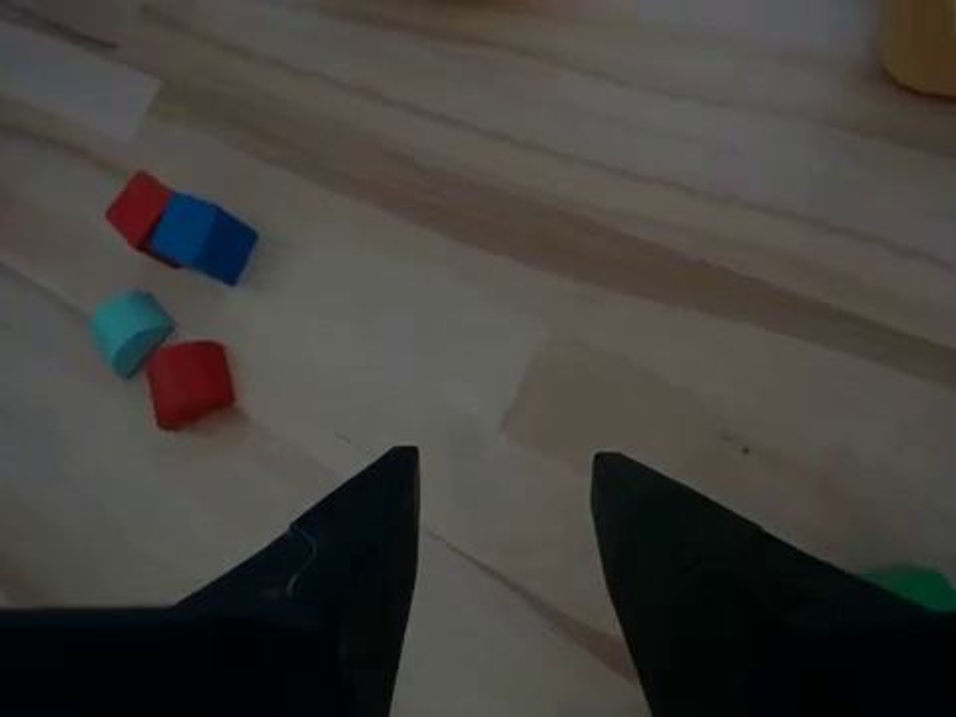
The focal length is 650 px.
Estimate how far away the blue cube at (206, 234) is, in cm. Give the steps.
Physical size ≈ 3.1 cm
Edge pixels: (190, 267), (220, 207)
Apparent size = √((220 − 190)² + (267 − 207)²) = 67 px
Depth = focal length × physical size ÷ apparent size = 650 × 3.1 ÷ 67 = 30.1 cm
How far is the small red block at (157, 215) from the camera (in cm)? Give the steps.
Physical size ≈ 3.0 cm
Edge pixels: (134, 248), (172, 196)
Apparent size = √((172 − 134)² + (248 − 196)²) = 64 px
Depth = focal length × physical size ÷ apparent size = 650 × 3.0 ÷ 64 = 30.5 cm
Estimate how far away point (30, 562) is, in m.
0.320
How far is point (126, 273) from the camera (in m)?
0.343
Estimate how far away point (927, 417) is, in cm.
20.9
